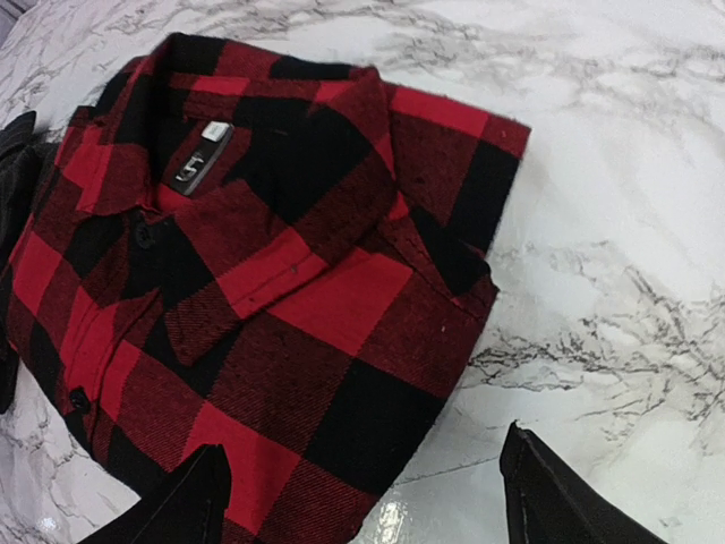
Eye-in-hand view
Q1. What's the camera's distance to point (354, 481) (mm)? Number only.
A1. 113

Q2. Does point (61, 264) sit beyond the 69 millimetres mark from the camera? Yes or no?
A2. Yes.

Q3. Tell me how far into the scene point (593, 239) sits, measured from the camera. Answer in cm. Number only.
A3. 14.0

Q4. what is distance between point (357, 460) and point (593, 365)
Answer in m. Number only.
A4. 0.097

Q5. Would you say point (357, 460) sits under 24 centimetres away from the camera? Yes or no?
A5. Yes.

